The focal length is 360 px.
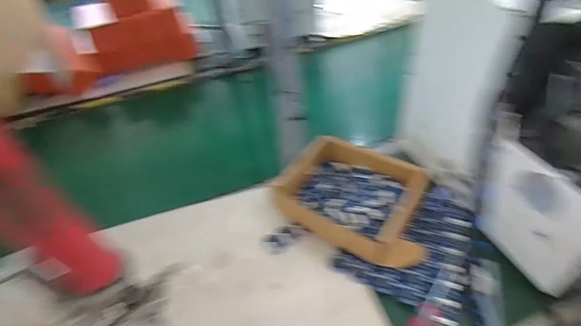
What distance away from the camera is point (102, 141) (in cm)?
90.7

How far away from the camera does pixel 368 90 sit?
952 mm

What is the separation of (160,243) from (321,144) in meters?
0.272

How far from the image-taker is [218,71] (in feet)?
2.972

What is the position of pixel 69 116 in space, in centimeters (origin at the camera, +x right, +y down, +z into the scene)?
(-47.4, -9.9, 76.9)

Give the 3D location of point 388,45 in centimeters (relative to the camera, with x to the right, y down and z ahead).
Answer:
(25.4, -30.6, 93.0)

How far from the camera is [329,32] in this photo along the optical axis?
940mm

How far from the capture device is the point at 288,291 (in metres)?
0.442

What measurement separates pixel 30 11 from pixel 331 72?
927 millimetres

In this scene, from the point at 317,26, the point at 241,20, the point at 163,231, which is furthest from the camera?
the point at 317,26

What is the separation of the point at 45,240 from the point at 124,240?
0.840 feet

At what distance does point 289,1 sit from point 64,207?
785 millimetres

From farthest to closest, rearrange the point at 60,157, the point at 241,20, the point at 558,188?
the point at 241,20 → the point at 60,157 → the point at 558,188

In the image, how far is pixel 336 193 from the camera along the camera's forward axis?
50.6 centimetres

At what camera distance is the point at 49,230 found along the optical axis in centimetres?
22.5

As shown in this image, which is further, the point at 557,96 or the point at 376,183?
the point at 376,183

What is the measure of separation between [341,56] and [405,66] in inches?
7.02

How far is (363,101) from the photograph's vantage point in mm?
962

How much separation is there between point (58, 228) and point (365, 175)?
0.394 meters

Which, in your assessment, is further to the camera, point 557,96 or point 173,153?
point 173,153

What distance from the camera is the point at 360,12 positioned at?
39.07 inches

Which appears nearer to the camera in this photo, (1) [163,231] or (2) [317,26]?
(1) [163,231]

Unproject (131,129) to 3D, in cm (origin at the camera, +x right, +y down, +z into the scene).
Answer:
(-45.2, -9.5, 102.0)
